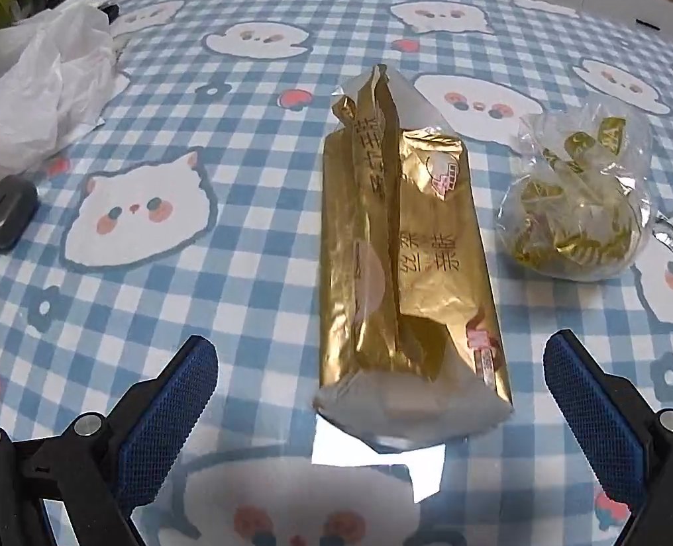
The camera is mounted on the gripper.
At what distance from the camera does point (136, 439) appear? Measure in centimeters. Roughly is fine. 7 cm
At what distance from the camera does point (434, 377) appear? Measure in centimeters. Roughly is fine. 11 cm
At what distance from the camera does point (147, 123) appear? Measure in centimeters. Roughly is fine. 26 cm
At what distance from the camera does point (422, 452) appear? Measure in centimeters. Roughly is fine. 15 cm
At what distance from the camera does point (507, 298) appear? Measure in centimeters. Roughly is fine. 19 cm
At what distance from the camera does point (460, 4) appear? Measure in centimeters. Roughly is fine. 35 cm
